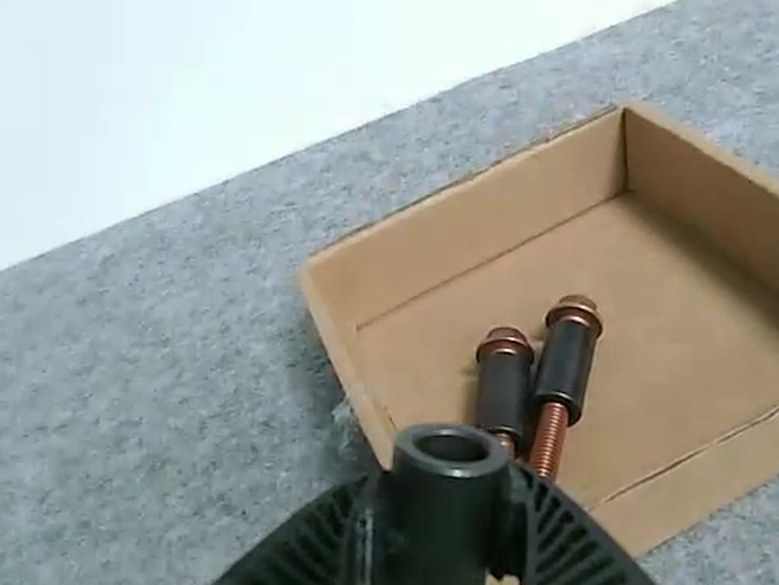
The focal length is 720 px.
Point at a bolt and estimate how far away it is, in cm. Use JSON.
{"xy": [575, 322], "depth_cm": 25.7}
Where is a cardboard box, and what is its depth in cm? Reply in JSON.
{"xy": [768, 327], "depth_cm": 24.8}
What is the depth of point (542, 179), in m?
0.30
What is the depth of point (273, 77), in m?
0.41
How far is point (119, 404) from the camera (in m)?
0.31
